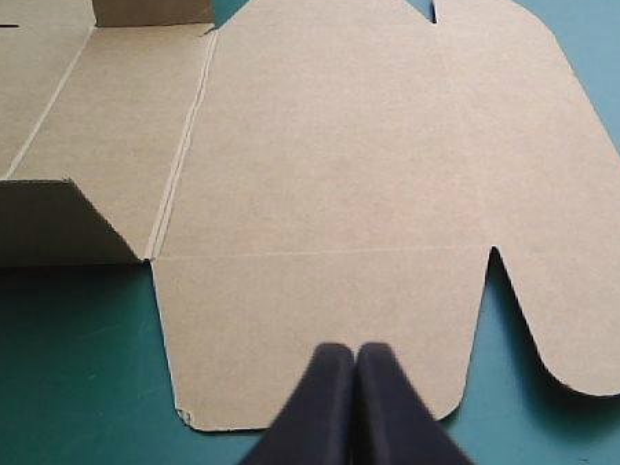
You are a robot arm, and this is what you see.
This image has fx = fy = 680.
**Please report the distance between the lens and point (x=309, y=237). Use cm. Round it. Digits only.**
38

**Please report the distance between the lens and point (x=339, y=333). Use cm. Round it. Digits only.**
33

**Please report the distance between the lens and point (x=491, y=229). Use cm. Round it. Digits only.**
38

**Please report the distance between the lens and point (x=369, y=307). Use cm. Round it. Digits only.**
34

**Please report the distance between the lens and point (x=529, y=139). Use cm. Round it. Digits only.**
45

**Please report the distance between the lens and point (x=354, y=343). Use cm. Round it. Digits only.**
32

